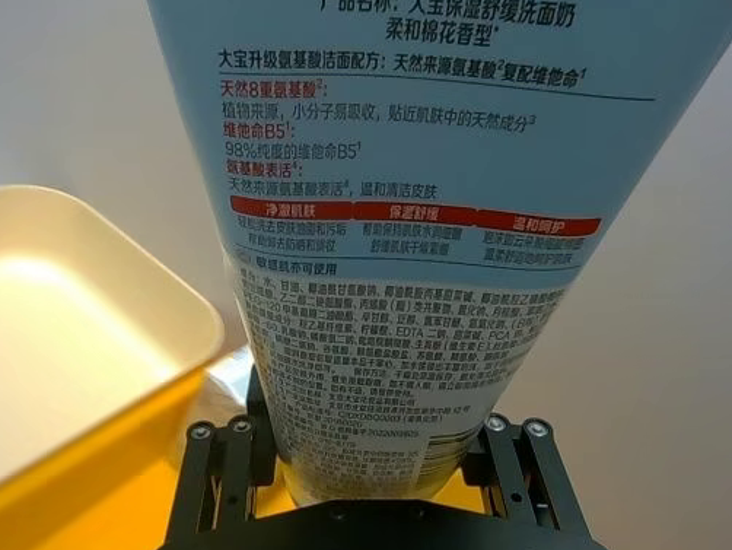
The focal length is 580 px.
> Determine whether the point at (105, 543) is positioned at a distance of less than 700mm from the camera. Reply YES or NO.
YES
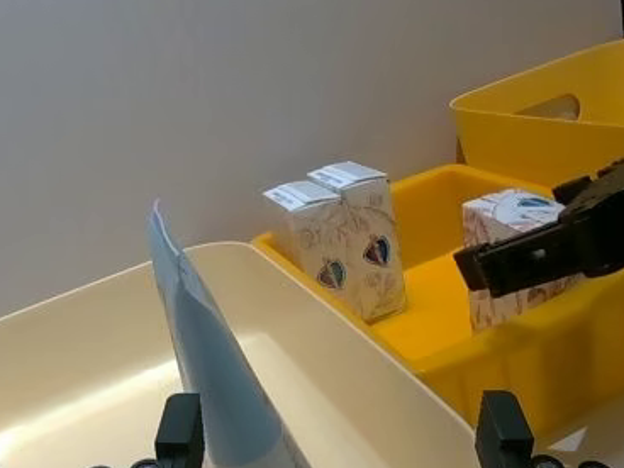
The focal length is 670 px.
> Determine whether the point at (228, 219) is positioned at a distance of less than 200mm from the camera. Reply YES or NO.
NO
